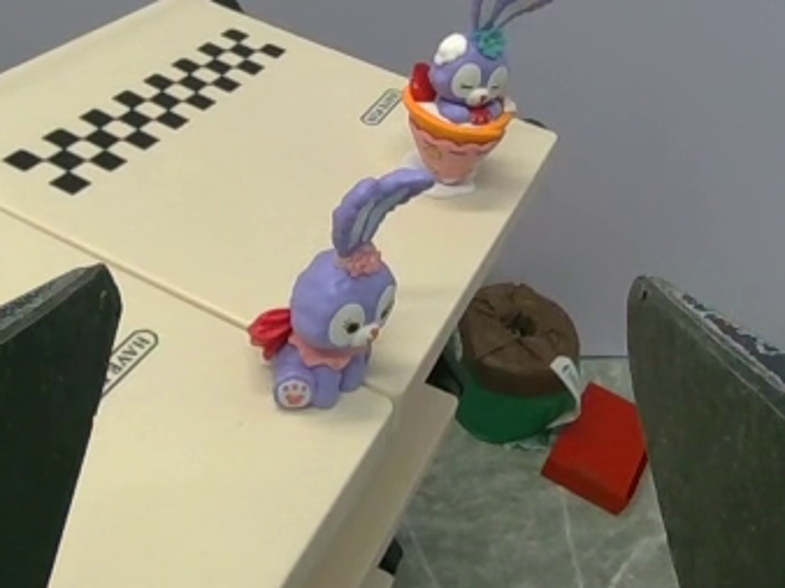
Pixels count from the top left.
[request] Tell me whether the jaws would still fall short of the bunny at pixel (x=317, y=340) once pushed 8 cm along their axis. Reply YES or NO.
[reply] NO.
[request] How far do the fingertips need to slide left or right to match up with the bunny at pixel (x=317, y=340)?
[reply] 2.2 cm to the left.
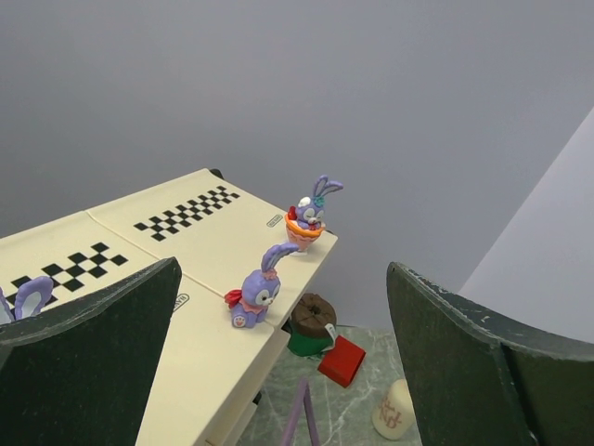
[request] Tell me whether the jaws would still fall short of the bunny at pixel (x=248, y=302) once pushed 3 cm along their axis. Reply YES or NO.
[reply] YES.
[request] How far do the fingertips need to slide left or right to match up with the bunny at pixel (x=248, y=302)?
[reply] 3.6 cm to the left.
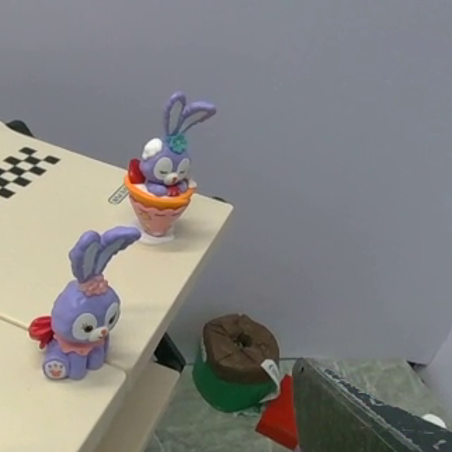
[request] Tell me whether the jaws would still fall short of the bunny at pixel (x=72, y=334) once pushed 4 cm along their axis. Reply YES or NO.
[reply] YES.
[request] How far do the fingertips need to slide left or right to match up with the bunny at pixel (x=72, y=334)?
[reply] 3.6 cm to the left.
